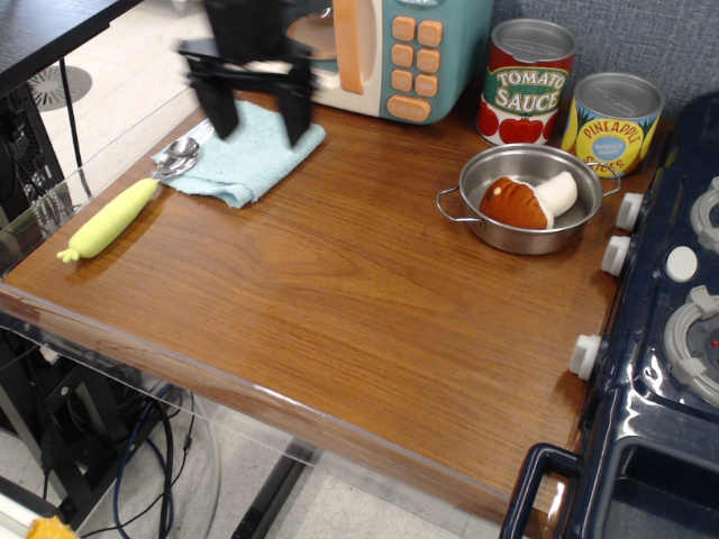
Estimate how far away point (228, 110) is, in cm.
48.2
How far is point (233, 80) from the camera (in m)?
0.45
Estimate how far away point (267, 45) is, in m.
0.43
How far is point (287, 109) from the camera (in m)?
0.44
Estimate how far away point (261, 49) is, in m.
0.43
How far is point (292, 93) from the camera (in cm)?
42.9
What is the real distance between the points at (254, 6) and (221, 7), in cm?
2.0
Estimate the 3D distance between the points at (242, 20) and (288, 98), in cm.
5.3
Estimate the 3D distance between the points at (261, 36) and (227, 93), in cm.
6.2
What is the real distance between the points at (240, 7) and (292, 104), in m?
0.07
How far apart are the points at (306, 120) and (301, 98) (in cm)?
3.1
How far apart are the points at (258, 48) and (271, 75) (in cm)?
2.0
